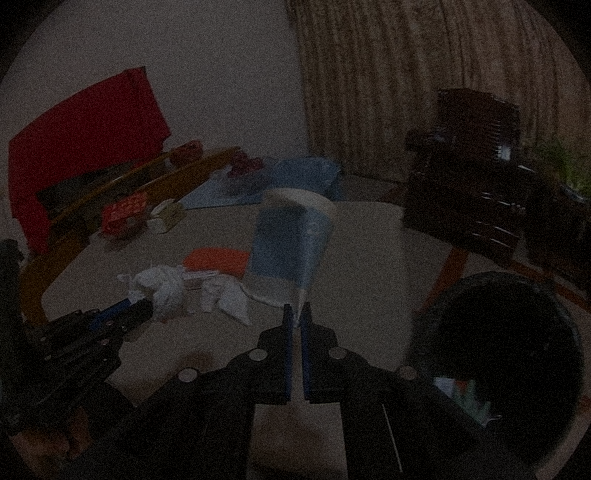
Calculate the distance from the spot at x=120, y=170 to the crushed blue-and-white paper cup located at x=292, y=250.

It comes to 63.2 inches.

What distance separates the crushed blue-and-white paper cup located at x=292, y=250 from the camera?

About 5.1 inches.

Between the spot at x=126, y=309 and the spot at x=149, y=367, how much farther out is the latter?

My estimate is 5.1 inches.

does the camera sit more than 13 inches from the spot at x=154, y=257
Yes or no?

yes

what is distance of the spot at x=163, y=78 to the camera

46.3 inches or so.

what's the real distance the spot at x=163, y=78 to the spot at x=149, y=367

That's roughly 77.9 inches.

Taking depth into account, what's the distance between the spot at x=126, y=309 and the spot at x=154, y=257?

Best guess: 18.8 inches.

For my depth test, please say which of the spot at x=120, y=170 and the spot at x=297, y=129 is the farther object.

The spot at x=297, y=129, by depth.

